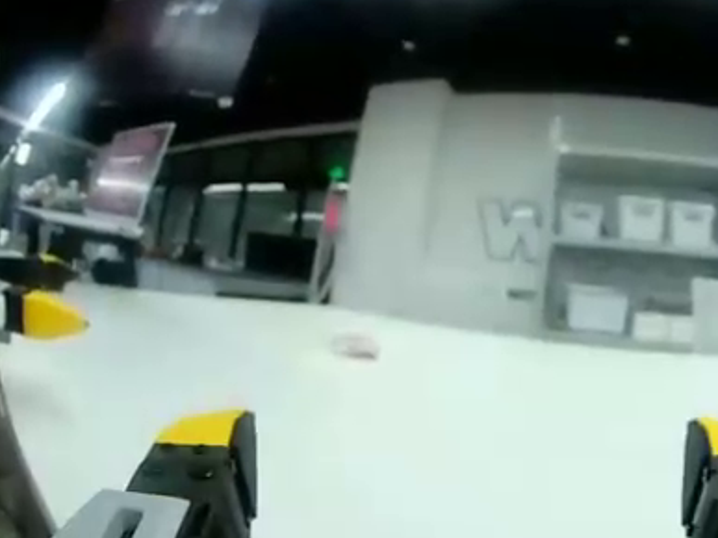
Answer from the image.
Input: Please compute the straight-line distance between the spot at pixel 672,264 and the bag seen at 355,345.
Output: About 271 cm.
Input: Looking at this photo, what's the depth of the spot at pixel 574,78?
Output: About 255 cm.
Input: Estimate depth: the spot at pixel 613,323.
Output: About 206 cm.
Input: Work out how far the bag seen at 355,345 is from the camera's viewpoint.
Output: About 59 cm.
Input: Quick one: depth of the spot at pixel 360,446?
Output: About 26 cm.
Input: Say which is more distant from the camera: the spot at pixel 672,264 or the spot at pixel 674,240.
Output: The spot at pixel 672,264.
